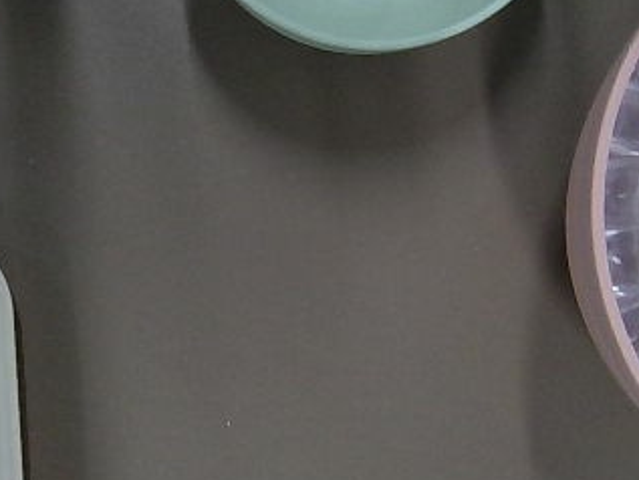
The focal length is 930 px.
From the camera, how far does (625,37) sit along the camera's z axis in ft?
1.242

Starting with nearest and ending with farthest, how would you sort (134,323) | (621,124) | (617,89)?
(617,89) < (621,124) < (134,323)

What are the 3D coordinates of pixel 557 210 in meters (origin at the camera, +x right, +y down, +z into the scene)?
(0.090, -0.011, 0.370)

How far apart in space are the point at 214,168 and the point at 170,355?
74 mm

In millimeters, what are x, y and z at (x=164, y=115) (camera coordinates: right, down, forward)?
(-59, -47, 357)

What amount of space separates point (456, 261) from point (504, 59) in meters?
0.079

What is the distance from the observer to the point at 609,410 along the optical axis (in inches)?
14.45

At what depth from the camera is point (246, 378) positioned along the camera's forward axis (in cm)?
35.3

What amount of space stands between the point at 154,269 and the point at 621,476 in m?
0.196

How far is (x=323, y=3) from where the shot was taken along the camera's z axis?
0.357m

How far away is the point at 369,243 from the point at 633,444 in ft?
0.418

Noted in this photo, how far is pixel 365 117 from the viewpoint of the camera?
1.198ft

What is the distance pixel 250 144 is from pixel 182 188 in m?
0.031

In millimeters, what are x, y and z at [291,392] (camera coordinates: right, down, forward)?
(-11, 58, 354)

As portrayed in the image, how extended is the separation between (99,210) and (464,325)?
0.146 m

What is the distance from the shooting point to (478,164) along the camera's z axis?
369 millimetres

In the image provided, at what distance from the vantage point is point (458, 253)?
0.365 m

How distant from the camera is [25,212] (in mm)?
348

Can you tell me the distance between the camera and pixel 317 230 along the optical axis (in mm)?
360

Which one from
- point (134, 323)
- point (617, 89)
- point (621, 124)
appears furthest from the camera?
point (134, 323)

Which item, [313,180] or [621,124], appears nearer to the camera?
[621,124]

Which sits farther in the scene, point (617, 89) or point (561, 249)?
point (561, 249)
